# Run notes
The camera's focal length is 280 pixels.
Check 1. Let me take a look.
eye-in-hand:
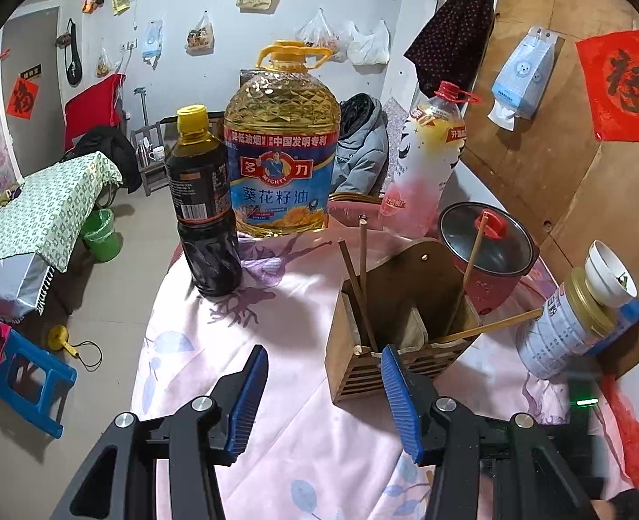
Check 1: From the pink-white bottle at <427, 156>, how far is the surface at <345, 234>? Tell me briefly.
Best guess: 197 millimeters.

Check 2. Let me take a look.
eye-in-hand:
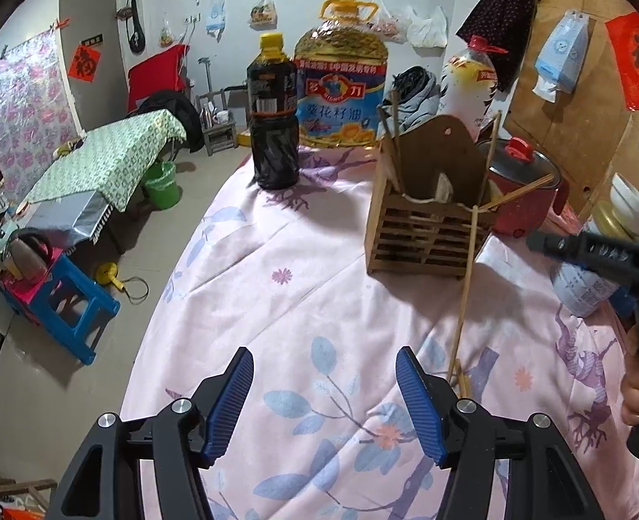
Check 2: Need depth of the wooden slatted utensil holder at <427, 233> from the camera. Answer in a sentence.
I'd say 298 millimeters.

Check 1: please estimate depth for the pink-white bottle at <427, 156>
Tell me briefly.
Depth: 384 millimeters.

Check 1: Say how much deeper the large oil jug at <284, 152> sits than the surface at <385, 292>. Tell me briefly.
by 81 millimeters

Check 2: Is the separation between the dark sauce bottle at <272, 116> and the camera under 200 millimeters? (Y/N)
N

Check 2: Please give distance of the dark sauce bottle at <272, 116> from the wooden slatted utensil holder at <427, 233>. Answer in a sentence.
I get 276 millimeters.

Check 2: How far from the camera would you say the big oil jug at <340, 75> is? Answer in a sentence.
The camera is 378 millimeters from the big oil jug at <340, 75>.

